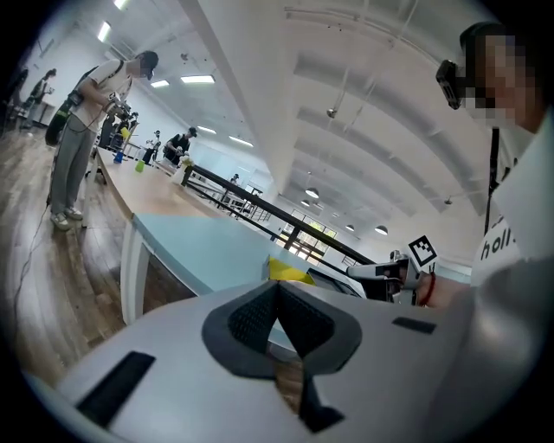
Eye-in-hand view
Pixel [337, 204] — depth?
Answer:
about 5.73 m
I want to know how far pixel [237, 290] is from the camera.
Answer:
about 0.08 m
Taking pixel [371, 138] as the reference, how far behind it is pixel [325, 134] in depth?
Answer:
about 0.72 m
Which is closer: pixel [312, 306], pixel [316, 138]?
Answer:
pixel [312, 306]
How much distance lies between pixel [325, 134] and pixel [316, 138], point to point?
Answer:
about 0.34 m
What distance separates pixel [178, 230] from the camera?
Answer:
about 0.40 m
